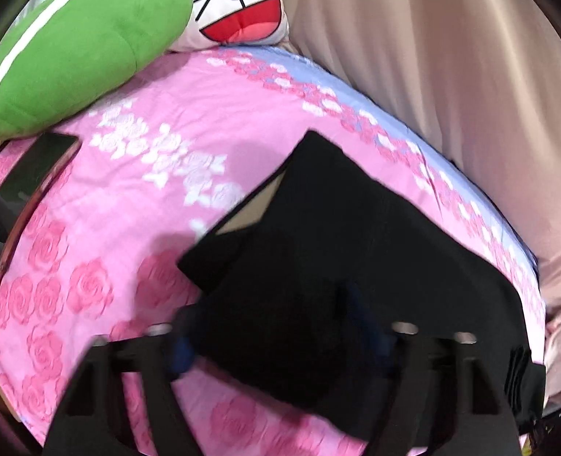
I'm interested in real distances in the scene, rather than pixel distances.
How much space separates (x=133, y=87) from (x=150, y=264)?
24.1cm

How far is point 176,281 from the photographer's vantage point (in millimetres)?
116

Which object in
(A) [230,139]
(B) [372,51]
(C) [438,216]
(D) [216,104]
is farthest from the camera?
(B) [372,51]

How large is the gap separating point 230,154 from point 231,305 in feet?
0.42

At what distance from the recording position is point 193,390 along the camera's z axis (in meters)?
0.09

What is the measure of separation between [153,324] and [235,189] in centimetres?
10.8

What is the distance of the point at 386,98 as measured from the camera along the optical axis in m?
0.38

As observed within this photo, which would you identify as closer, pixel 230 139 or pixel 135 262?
pixel 135 262

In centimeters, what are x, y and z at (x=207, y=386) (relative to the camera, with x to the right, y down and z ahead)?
(-3.8, 8.2, 9.1)

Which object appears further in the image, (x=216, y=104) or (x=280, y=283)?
(x=216, y=104)

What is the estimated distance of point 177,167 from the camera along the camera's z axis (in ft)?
0.51

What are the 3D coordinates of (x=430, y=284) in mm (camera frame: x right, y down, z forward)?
(124, 47, 152)

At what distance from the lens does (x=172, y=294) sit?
0.366 ft

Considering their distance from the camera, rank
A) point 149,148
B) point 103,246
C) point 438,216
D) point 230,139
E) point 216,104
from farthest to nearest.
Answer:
point 438,216 → point 216,104 → point 230,139 → point 149,148 → point 103,246

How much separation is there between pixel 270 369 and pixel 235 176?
13.6cm

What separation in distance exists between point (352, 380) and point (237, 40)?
1.812 ft

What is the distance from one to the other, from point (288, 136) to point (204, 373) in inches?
8.72

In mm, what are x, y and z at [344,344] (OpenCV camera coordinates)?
(32, 58, 98)

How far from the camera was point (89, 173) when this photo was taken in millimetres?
125

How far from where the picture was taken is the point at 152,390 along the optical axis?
4.2cm

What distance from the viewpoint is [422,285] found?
0.490 feet

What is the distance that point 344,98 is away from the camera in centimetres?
36.1

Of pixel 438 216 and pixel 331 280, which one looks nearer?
pixel 331 280
